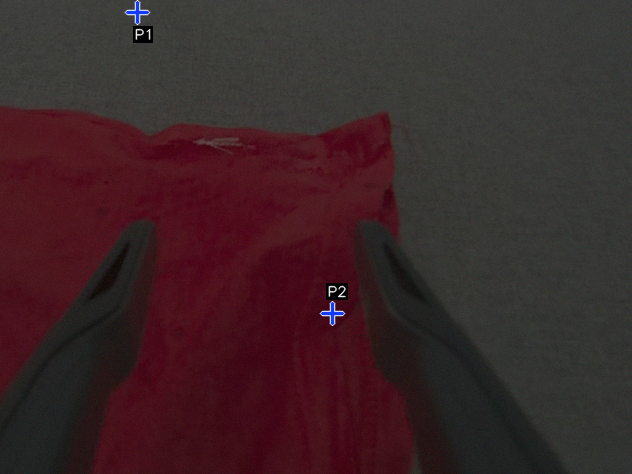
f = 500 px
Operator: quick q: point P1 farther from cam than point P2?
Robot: Yes
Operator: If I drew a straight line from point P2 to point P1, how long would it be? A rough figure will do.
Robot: 0.23 meters
